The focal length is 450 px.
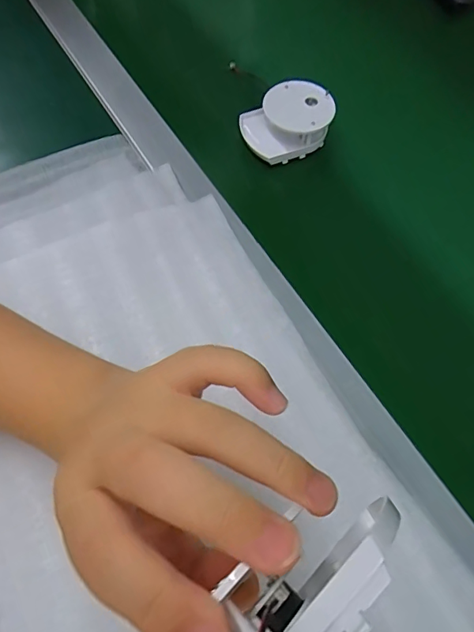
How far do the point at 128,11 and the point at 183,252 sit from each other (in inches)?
49.22

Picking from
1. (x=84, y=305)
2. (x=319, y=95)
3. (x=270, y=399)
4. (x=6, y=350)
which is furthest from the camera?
(x=319, y=95)

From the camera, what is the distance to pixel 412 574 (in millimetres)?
268

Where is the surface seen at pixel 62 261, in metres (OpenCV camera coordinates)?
(-0.130, -0.041, 0.338)

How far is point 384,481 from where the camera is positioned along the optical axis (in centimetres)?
28.4

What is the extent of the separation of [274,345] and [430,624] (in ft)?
0.611

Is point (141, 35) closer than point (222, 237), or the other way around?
point (222, 237)

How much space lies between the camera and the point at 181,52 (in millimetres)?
1341

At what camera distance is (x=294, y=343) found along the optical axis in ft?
1.054

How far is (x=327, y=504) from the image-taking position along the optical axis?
0.483 ft

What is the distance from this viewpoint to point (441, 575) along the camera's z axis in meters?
0.265

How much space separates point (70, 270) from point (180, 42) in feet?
4.059

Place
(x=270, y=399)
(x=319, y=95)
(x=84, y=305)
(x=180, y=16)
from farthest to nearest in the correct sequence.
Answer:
1. (x=180, y=16)
2. (x=319, y=95)
3. (x=84, y=305)
4. (x=270, y=399)

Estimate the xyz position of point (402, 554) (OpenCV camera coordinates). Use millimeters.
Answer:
(100, 143, 272)

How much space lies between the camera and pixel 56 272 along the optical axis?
335 mm

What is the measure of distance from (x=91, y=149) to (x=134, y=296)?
0.169 m

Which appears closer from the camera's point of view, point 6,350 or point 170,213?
point 6,350

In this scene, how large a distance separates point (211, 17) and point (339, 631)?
1.508 meters

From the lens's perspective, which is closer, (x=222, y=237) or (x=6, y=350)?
(x=6, y=350)

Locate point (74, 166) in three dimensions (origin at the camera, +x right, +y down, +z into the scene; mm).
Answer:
(-144, -132, 400)

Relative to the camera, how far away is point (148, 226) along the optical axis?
35.7cm

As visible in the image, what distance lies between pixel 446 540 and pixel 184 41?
142.6cm

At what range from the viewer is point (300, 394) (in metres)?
0.308
